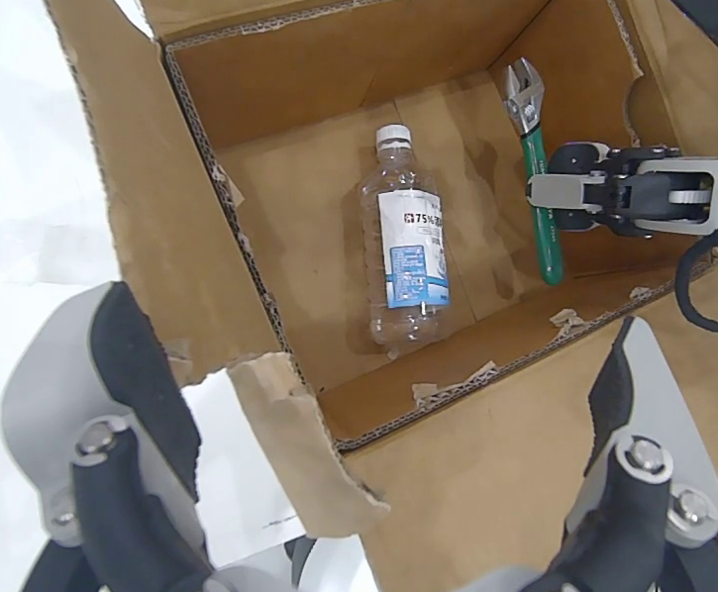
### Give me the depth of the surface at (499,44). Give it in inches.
15.8

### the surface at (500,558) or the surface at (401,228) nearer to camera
surface at (500,558)

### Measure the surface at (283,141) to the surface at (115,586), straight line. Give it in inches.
15.3

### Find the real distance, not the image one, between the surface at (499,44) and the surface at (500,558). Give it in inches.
15.6

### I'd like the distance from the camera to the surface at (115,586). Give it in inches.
2.5

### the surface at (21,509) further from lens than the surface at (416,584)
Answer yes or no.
Yes.

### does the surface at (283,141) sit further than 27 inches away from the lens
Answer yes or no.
No.

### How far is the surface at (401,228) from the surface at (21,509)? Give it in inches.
14.0

